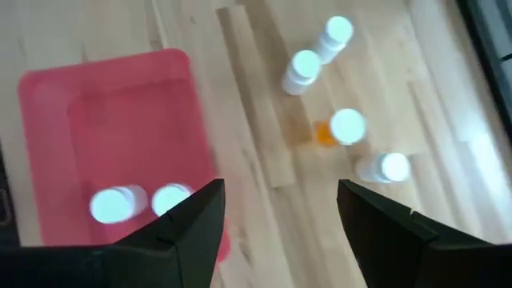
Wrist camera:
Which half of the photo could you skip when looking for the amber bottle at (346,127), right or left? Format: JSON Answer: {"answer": "left"}
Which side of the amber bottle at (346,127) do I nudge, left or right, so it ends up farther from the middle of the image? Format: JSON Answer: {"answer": "left"}
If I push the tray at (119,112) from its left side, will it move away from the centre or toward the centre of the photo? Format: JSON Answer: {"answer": "toward the centre"}
